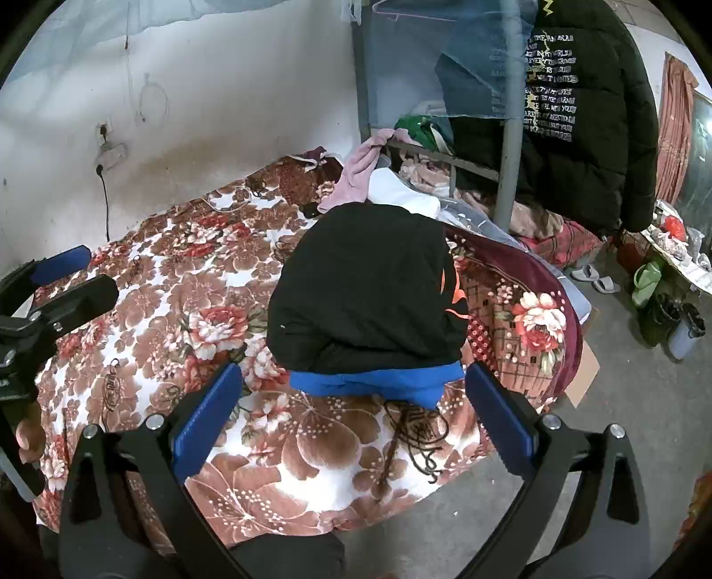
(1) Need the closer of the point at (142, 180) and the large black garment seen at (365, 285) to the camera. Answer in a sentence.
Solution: The closer one is the large black garment seen at (365, 285).
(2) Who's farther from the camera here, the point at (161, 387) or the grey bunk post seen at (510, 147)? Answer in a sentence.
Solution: The more distant is the grey bunk post seen at (510, 147).
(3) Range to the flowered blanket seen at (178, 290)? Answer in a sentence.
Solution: The flowered blanket seen at (178, 290) sits about 68.5 cm away.
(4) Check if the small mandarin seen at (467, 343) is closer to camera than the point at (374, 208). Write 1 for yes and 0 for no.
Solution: I don't see the small mandarin anywhere in the frame.
